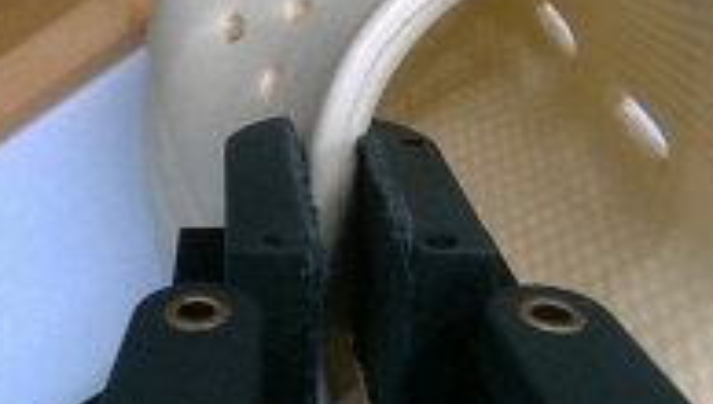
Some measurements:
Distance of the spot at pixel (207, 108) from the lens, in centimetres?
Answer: 16.2 centimetres
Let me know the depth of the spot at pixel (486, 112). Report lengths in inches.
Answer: 8.0 inches
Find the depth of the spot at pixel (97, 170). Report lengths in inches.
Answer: 8.5 inches
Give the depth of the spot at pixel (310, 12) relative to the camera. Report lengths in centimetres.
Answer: 15.8 centimetres
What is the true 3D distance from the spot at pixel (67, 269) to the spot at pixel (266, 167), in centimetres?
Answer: 12.7 centimetres
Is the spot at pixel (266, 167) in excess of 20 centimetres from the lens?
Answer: no
